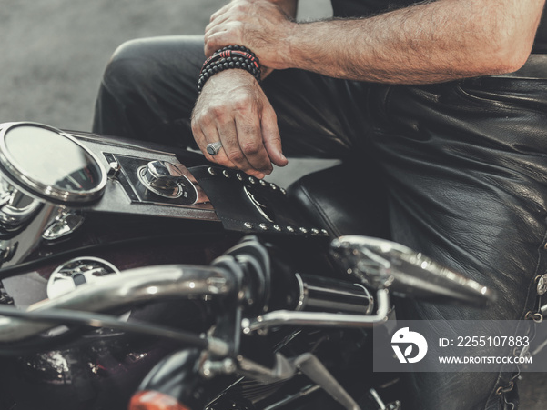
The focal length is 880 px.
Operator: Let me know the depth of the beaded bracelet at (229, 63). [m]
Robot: roughly 1.053 m
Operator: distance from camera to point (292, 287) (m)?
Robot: roughly 0.748 m
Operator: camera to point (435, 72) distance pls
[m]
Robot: roughly 0.961 m
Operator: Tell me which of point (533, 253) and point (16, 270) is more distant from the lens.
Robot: point (533, 253)
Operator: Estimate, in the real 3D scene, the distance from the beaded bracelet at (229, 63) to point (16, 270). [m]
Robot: roughly 0.406 m
